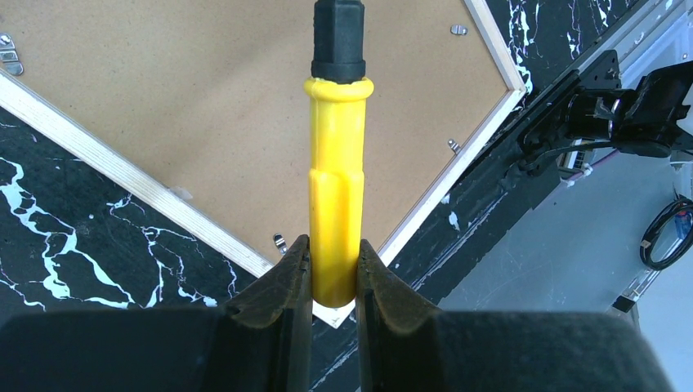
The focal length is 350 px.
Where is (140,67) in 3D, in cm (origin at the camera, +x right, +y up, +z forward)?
(-13.3, 8.8, 23.3)

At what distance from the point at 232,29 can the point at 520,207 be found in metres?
0.41

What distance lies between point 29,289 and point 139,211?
0.09 meters

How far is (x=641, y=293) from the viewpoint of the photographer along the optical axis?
75.0 cm

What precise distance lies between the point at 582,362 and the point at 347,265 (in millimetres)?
86

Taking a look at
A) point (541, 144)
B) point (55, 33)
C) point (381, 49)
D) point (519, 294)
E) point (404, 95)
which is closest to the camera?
point (55, 33)

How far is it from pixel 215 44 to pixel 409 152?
19.9 cm

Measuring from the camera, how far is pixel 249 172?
0.29 meters

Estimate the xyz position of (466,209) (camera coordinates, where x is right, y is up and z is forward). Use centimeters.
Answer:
(15.3, -1.2, 43.0)

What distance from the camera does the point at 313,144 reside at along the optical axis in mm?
101

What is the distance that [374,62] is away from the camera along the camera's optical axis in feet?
1.02

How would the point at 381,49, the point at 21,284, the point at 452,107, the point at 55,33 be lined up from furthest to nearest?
1. the point at 452,107
2. the point at 381,49
3. the point at 21,284
4. the point at 55,33

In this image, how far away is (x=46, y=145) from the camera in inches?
9.05

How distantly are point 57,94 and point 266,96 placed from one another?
0.13m

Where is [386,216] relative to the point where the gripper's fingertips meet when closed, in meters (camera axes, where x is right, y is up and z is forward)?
(0.050, 0.001, 0.211)

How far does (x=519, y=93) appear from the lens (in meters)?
0.39

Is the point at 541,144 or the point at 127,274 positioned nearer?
the point at 127,274

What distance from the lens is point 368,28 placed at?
0.982 ft

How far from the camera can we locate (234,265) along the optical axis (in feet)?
1.02

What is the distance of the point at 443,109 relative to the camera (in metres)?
0.36

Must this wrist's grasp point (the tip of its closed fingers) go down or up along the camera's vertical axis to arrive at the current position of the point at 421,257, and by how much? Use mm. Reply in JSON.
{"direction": "down", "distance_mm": 51}

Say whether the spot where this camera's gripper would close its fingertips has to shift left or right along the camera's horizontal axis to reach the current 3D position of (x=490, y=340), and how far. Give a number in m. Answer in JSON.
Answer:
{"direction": "right", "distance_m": 0.016}

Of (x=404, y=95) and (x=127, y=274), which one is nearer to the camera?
(x=127, y=274)

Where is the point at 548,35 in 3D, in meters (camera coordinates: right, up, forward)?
(0.249, 0.196, 0.417)

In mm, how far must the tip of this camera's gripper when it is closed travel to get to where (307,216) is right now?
172

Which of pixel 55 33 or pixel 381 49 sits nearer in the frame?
pixel 55 33

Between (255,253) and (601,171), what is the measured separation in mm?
550
